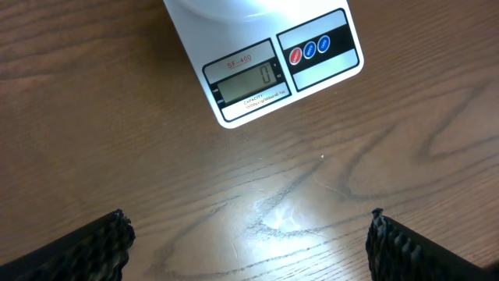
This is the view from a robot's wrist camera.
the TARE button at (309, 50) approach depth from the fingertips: 18 centimetres
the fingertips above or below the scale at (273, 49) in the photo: below
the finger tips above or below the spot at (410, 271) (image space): above
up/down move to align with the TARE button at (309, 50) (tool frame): 4 centimetres up
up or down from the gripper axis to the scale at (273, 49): up
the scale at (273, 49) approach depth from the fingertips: 17 centimetres
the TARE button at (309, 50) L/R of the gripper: right
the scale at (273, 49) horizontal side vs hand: right
